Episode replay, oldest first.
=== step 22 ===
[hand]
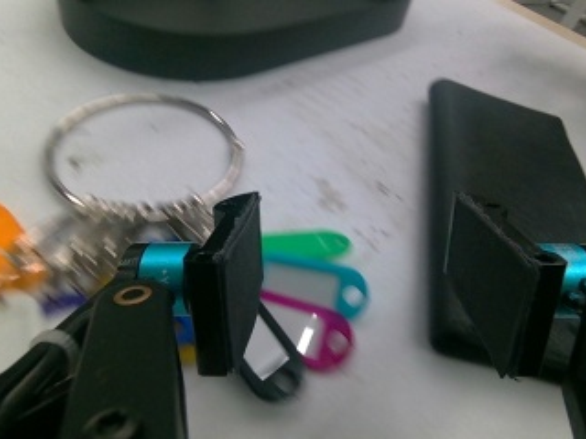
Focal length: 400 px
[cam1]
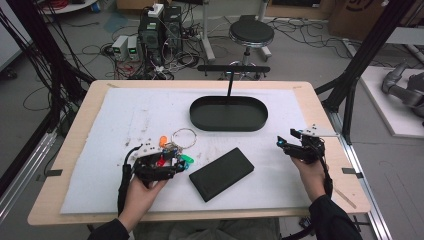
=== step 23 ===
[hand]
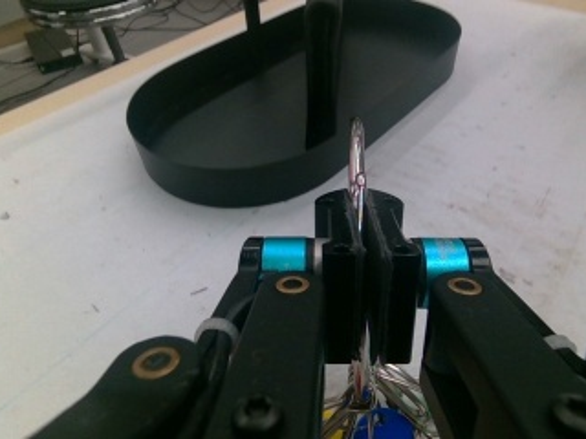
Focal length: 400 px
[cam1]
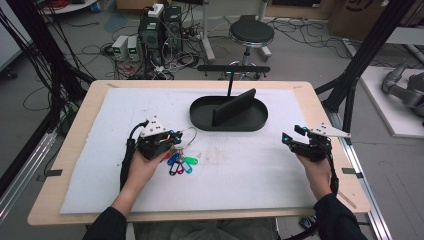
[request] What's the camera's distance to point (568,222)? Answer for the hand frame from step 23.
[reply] About 20.8 cm from the camera.
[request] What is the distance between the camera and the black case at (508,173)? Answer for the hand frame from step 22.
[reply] The depth is 20.9 cm.
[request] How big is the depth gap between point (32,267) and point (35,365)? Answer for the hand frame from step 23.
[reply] I'd say 3.9 cm.
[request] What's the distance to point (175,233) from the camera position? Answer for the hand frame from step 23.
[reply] Estimated at 22.7 cm.
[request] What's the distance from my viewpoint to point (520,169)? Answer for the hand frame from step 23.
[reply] The depth is 24.0 cm.
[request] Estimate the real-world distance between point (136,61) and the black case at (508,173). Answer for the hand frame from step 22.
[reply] About 21.5 cm apart.
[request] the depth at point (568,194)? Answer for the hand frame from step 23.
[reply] About 22.2 cm from the camera.
